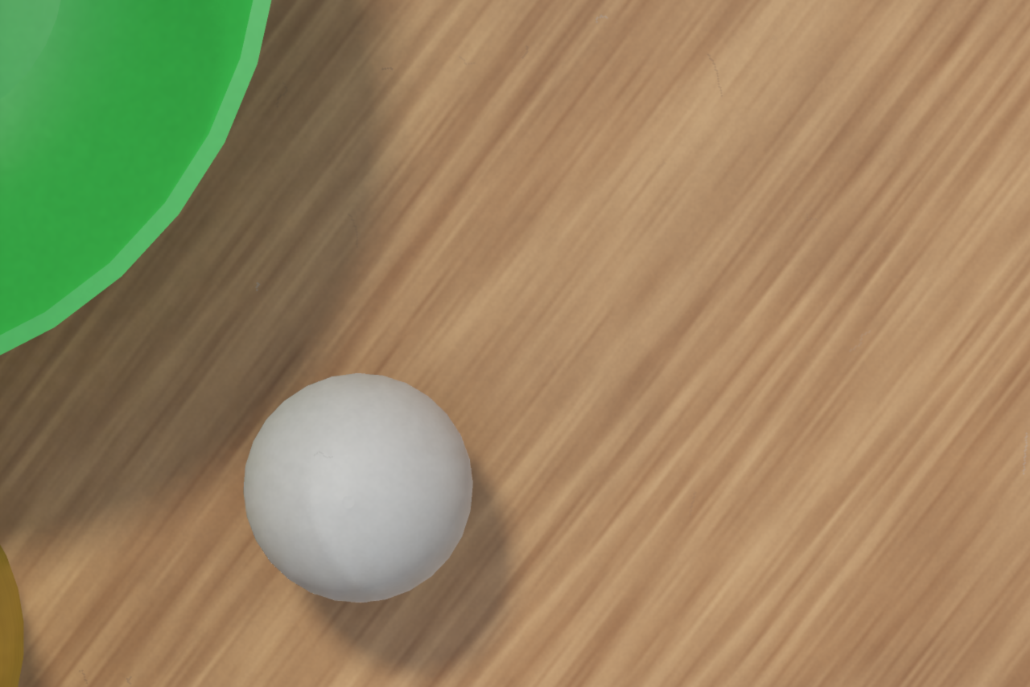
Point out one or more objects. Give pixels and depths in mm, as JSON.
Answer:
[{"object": "ball", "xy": [358, 487], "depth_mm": 307}]

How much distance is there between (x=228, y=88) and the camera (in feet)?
0.96

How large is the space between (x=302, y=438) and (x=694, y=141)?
10.0 cm

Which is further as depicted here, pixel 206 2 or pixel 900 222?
pixel 900 222

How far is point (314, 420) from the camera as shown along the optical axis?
0.31 m

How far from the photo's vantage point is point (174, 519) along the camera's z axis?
1.150 feet

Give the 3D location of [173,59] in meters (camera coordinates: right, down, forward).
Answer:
(-0.064, -0.053, 0.328)

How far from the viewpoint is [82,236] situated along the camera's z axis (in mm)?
320

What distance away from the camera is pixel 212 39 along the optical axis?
0.32m

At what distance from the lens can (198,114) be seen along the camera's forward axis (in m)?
0.31

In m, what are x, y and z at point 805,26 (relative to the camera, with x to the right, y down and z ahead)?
(0.058, -0.063, 0.347)

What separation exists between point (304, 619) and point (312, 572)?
0.132ft

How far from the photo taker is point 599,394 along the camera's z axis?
1.147 ft

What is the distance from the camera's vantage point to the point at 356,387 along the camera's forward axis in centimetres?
31.9

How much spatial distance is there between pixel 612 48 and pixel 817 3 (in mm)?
42

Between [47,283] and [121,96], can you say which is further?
[121,96]

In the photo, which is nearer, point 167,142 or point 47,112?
point 167,142

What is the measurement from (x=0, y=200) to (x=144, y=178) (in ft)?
0.12
